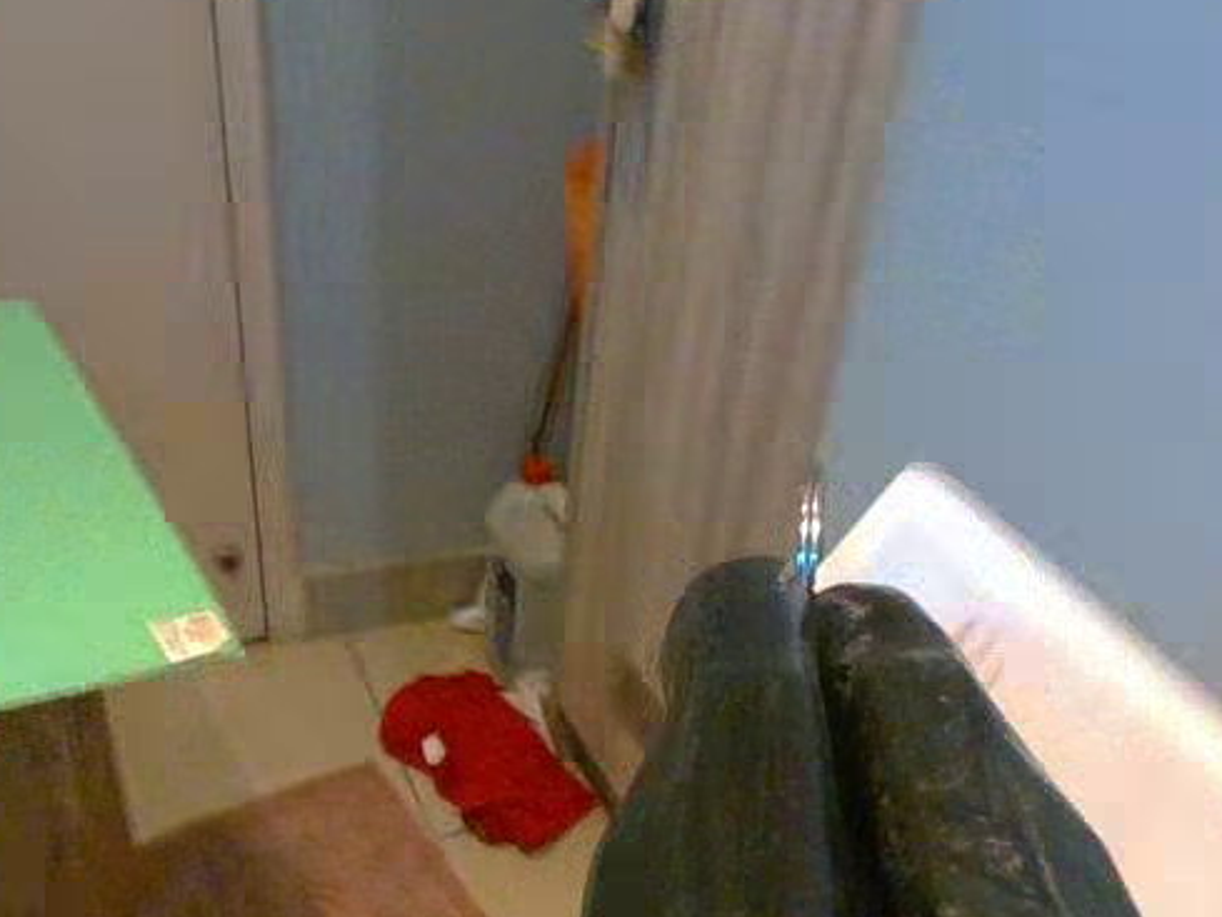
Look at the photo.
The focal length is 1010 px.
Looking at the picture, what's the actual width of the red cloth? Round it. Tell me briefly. 12 cm
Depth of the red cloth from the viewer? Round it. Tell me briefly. 105 cm or so.
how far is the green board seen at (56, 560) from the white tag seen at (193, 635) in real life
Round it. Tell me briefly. I get 8 cm.
